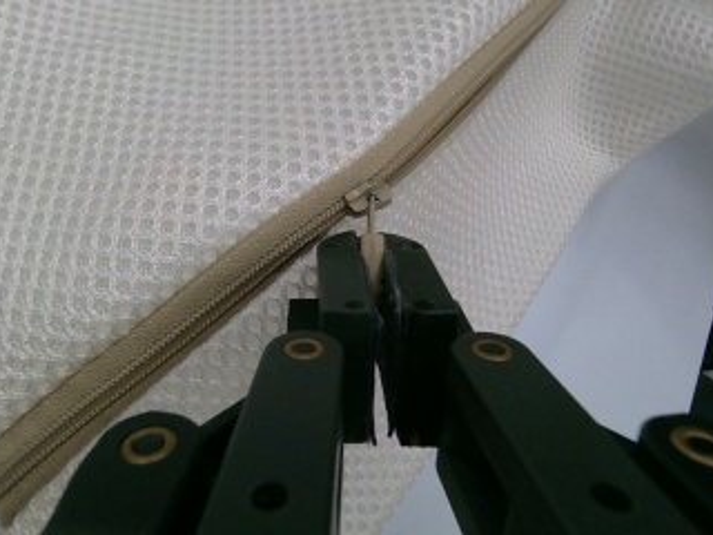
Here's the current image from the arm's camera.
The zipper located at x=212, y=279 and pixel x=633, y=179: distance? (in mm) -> 241 mm
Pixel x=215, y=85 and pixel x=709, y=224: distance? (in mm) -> 281 mm
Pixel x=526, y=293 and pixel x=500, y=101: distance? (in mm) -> 67 mm
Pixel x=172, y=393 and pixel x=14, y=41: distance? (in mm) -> 93 mm
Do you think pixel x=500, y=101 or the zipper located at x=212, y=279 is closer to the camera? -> the zipper located at x=212, y=279
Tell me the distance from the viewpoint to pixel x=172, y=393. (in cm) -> 10.3 cm
